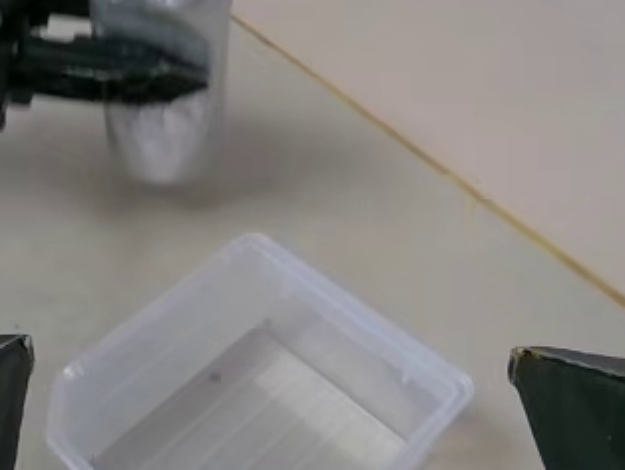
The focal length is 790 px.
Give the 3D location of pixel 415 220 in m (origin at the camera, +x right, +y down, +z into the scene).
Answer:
(0.041, -0.006, 0.335)

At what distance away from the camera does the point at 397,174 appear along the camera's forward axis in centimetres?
35.3

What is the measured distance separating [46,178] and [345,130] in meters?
0.138

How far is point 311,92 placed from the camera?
1.293ft

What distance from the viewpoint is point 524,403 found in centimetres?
10.6

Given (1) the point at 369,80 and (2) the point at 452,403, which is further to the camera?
(1) the point at 369,80

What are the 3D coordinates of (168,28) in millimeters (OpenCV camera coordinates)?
(-52, -74, 284)

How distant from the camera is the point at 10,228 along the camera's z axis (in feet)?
1.043

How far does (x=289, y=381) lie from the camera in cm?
27.8

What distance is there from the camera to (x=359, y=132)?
1.223 feet

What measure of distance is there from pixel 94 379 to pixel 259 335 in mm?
63

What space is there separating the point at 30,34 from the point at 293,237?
128 millimetres

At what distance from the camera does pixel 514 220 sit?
340 millimetres

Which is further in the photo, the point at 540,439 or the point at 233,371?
the point at 233,371

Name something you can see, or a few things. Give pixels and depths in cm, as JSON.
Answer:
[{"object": "box", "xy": [261, 463], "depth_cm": 25.4}]

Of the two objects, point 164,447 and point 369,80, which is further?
point 369,80

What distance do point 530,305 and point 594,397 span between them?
226 mm

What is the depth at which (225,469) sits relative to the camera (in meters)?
0.252
